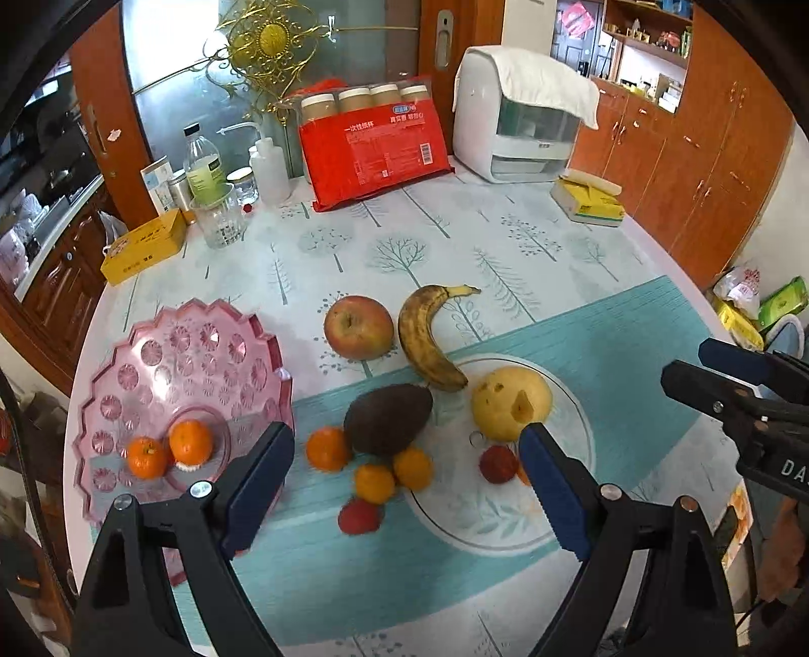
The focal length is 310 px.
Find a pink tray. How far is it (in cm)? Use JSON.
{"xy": [209, 363], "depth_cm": 28.5}
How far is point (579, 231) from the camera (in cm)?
48.4
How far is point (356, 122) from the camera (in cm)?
40.5
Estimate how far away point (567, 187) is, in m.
0.489
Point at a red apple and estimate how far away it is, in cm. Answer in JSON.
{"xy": [358, 327], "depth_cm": 28.3}
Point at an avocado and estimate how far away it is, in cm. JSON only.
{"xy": [386, 418], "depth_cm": 23.6}
